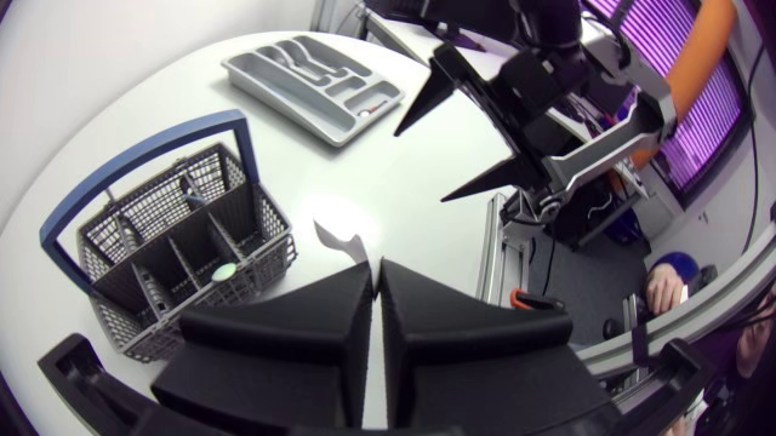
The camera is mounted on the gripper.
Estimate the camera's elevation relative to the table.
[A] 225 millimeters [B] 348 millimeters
B
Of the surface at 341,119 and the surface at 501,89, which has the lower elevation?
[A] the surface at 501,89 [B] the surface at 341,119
B
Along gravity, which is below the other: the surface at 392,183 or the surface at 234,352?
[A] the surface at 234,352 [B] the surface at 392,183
B
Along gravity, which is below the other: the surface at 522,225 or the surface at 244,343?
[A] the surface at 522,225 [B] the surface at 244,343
A
